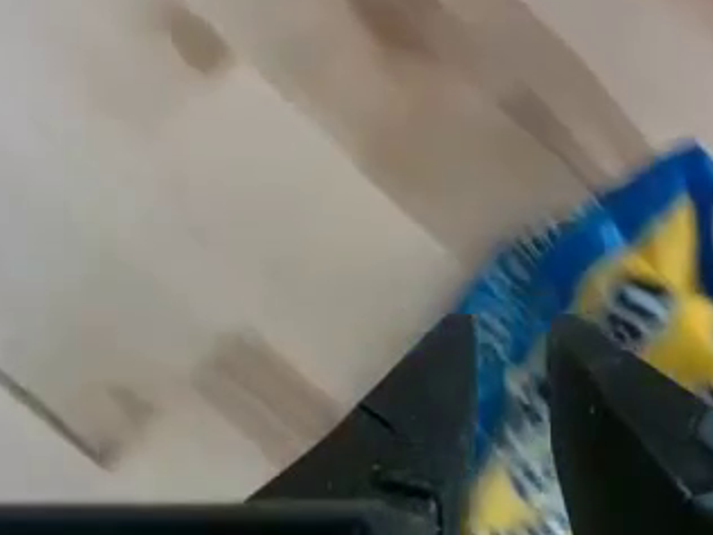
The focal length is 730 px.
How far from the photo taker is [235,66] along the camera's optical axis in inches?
6.77

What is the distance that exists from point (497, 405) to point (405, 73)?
0.268ft

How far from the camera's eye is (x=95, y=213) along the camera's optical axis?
0.171 meters

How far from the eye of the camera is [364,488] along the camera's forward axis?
2.40 inches

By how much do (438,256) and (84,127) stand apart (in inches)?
3.32

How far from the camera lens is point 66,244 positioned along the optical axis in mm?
170

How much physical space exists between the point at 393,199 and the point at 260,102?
3.8 cm

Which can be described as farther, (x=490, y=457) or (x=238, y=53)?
(x=238, y=53)

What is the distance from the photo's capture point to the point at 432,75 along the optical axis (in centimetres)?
17.6

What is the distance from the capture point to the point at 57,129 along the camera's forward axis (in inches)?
6.67

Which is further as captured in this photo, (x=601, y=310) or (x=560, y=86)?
(x=560, y=86)

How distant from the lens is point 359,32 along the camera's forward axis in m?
0.174

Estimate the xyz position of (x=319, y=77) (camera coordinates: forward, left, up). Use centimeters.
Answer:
(17.4, 0.8, 4.5)

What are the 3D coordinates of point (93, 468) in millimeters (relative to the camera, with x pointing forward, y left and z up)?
(172, 57, -44)

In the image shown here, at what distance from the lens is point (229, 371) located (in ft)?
0.571

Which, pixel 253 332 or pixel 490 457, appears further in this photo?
pixel 253 332

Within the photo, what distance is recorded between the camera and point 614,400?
0.244 ft

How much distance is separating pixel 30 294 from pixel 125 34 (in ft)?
0.198

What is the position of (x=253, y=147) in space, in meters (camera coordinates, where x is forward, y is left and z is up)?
(0.173, 0.023, 0.028)

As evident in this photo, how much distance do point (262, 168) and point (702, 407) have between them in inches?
4.81
